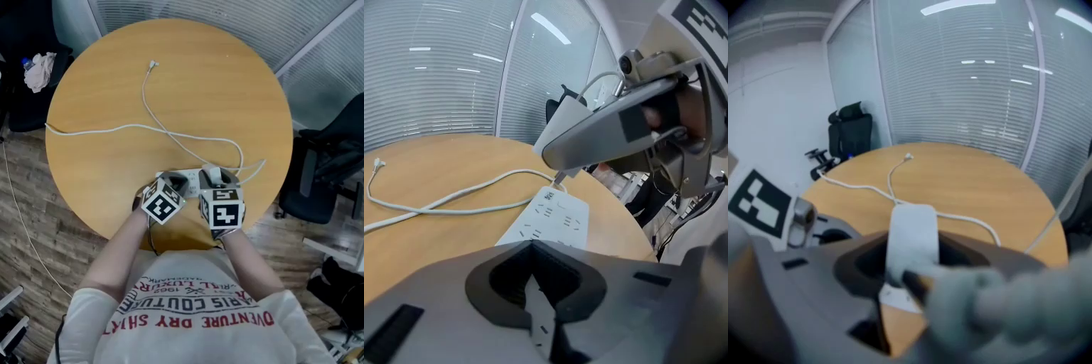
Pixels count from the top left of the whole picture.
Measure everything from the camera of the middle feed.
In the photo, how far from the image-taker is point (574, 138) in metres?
0.07

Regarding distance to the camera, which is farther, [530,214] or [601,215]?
[601,215]

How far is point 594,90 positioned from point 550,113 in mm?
1256

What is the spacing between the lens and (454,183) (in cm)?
18.1

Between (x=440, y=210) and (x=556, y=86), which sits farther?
(x=556, y=86)

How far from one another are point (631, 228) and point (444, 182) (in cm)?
38.6

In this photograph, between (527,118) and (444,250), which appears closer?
(444,250)

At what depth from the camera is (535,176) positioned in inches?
11.30

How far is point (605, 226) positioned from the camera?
0.19 meters

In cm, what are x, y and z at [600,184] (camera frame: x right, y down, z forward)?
(16.7, 0.8, 34.5)

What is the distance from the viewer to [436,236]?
0.306ft

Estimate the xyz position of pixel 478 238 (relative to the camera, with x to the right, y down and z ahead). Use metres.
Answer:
(-0.078, 0.068, 0.113)

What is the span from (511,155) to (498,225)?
0.927 ft

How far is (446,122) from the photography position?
449 millimetres

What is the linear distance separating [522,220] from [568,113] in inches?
4.81

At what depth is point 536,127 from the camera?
98.5 cm

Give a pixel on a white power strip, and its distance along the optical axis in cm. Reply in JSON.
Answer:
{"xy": [555, 216], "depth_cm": 15.3}

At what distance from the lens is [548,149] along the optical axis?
3.27 inches
